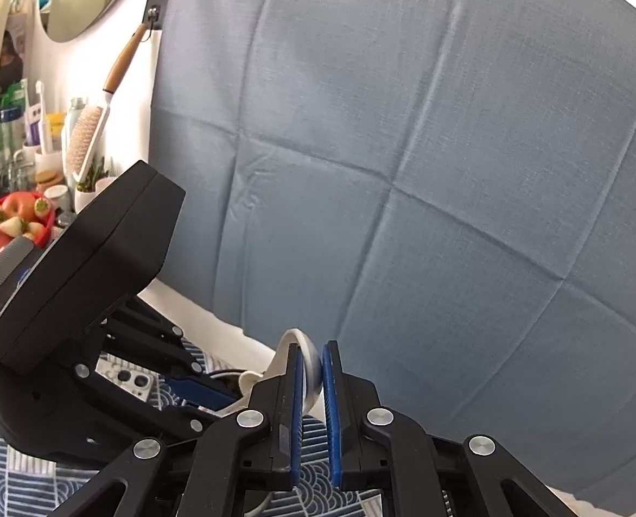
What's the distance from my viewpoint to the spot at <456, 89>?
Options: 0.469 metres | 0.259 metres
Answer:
0.259 metres
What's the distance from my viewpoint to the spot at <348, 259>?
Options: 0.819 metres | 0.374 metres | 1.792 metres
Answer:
0.374 metres
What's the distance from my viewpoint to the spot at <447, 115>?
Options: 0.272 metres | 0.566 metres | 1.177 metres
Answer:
0.272 metres
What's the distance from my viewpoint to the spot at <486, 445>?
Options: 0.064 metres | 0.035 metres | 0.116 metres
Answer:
0.064 metres
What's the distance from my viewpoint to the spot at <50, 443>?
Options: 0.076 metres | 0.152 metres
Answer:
0.076 metres
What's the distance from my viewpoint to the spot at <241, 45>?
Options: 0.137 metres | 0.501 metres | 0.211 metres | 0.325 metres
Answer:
0.325 metres
